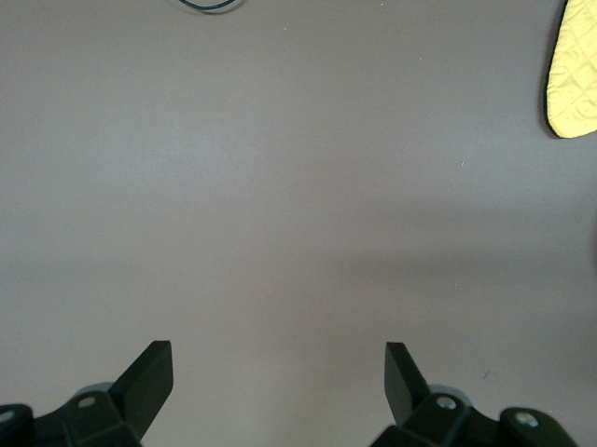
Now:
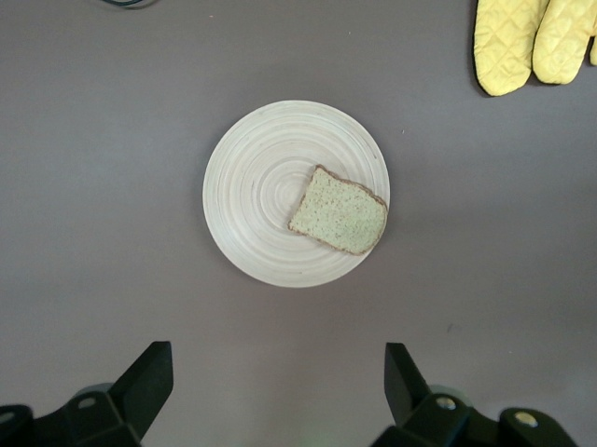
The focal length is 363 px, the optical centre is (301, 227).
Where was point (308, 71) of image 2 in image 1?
[372, 91]
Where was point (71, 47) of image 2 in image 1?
[146, 44]
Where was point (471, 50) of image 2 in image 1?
[544, 89]
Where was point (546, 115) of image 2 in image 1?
out of view
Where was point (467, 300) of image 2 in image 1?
[508, 348]
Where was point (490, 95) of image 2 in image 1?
[558, 136]
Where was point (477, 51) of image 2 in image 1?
[550, 90]
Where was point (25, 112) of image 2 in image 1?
[93, 100]
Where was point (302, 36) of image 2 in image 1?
[371, 57]
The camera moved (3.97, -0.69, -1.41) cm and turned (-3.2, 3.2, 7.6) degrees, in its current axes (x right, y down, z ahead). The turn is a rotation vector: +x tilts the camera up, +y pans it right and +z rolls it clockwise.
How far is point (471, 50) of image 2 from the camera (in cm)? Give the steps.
In image 1: (544, 89)
Lens distortion: small
With the camera's turn undone = (544, 89) rotated by (3.2, -3.2, -7.6) degrees = (500, 41)
Parallax in x = 500 - 471 = 29 px
Pixels from centre = 500 - 301 = 199 px
Depth = (focal length * move right - pixels from centre * move ahead) / parallax = (363 * 3.97 - 199 * (-1.41)) / 29 = (1441.11 - (-280.59)) / 29 = 1721.7 / 29 = 59.4 cm
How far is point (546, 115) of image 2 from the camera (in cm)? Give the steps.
In image 1: out of view, so can't triangulate
Depth by eye ~ 62.1 cm
